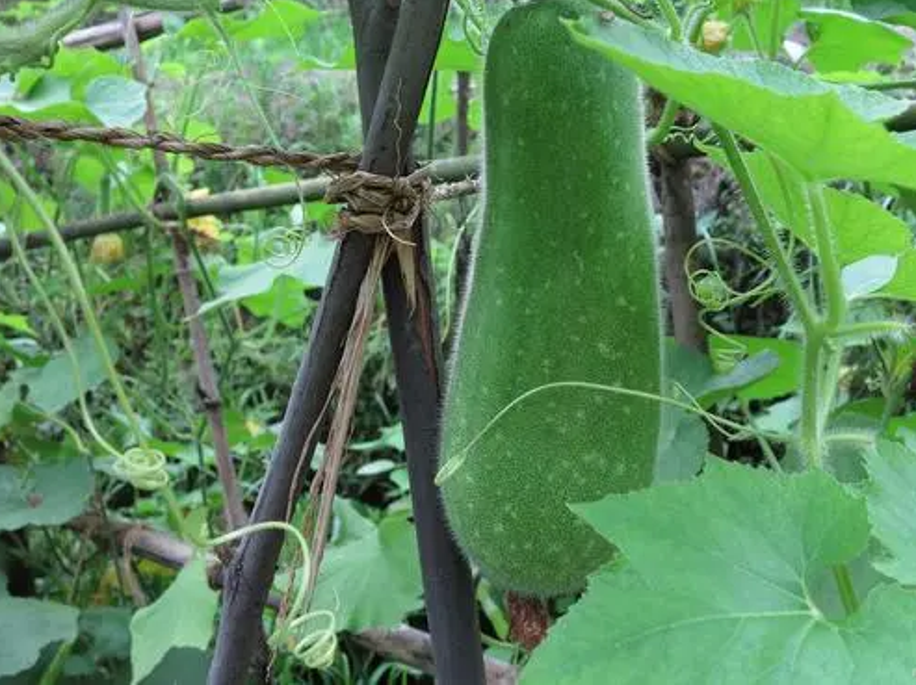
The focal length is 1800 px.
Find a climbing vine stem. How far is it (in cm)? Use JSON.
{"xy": [15, 180], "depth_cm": 95.6}
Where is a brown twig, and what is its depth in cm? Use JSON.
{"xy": [223, 208], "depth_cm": 157.0}
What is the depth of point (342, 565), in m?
1.429
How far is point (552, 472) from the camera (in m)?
1.016
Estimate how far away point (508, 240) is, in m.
1.038
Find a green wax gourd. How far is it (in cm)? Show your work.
Position in the image: (552, 310)
Edges: (541, 594), (569, 4)
Apparent size = √((569 − 541)² + (594 − 4)²) = 591 px
Actual size ≈ 33.7 cm
Depth = focal length × actual size / apparent size = 1800 × 33.7 / 591 = 102.6 cm
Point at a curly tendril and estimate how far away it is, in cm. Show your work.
Position in the image: (599, 388)
Edges: (439, 470), (785, 437)
Apparent size = √((785 − 439)² + (470 − 437)²) = 348 px
Actual size ≈ 19.3 cm
Depth = focal length × actual size / apparent size = 1800 × 19.3 / 348 = 99.8 cm
